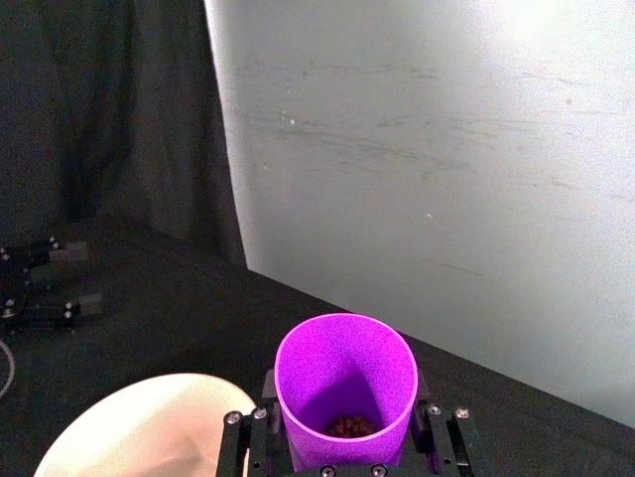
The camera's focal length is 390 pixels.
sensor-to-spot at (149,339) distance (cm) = 46.3
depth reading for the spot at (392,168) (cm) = 72.6
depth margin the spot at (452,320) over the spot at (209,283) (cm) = 18.5
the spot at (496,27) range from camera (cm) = 55.6
